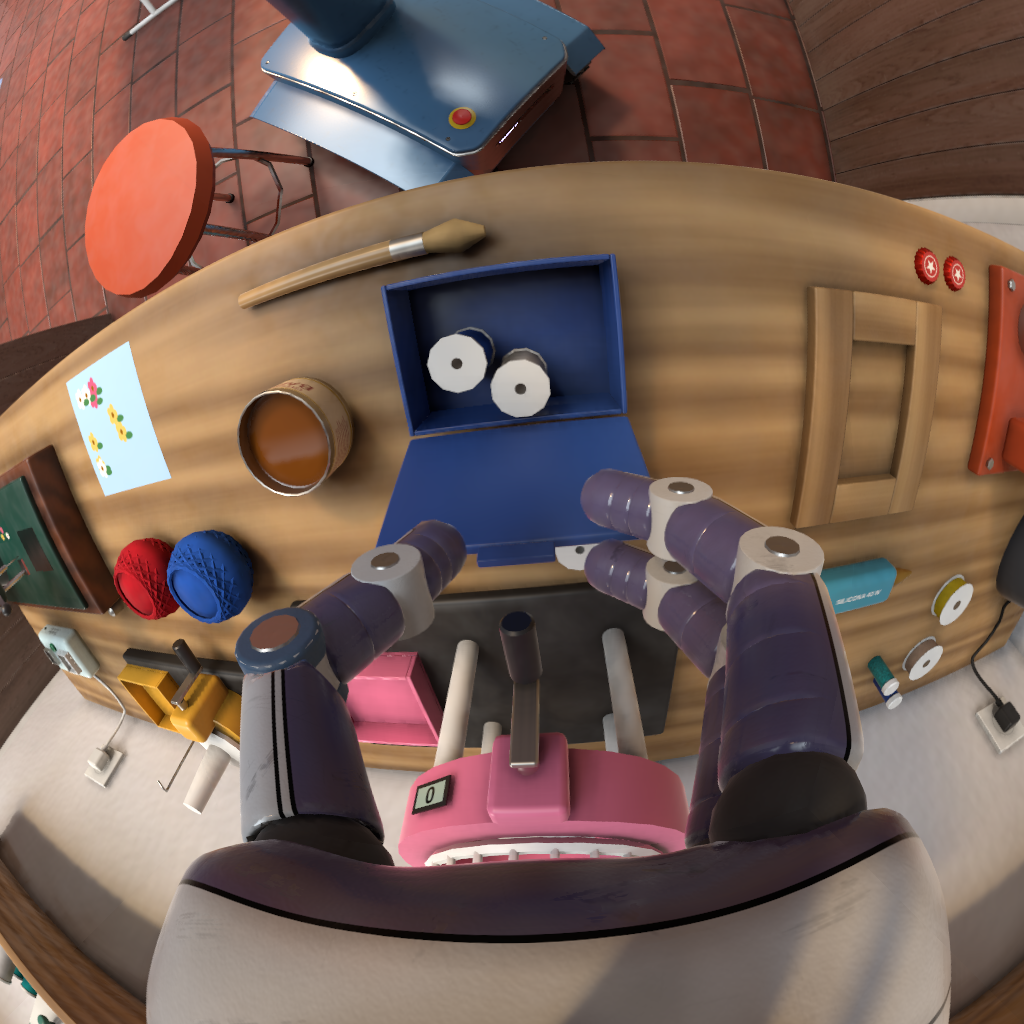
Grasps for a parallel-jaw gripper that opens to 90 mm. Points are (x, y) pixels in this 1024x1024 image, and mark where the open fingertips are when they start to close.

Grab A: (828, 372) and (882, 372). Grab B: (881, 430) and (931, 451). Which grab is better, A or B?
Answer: B

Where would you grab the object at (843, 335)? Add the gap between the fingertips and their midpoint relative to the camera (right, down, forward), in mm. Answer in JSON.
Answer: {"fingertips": [[791, 413], [850, 411]], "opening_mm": 56, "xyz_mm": [223, -71, 252]}

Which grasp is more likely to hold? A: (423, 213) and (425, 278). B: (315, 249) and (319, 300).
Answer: B

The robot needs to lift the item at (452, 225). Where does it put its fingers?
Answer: [[346, 238], [355, 291]]

